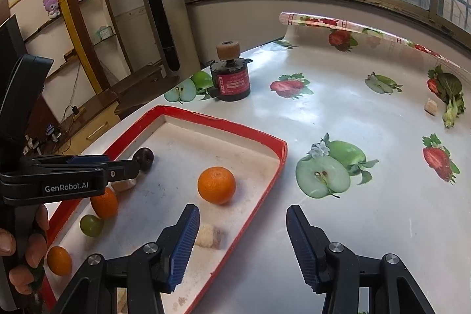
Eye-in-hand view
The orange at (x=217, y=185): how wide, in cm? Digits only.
3.4
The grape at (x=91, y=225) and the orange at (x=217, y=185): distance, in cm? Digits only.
14.9
